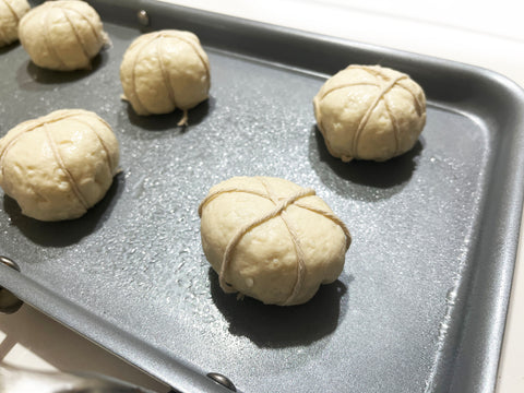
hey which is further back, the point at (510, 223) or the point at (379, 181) The point at (379, 181).
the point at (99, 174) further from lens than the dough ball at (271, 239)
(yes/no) Yes.
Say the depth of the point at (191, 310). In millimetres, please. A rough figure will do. Roughly 286 mm.
